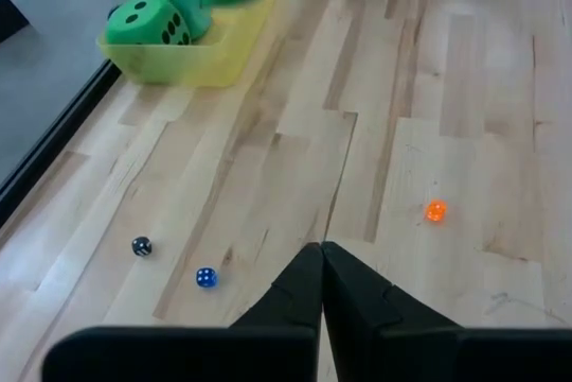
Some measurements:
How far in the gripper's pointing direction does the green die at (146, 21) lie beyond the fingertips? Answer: approx. 364 millimeters
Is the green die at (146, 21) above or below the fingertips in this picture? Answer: above
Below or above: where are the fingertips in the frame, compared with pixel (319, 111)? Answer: below
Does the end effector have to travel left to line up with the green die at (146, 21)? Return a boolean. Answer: true
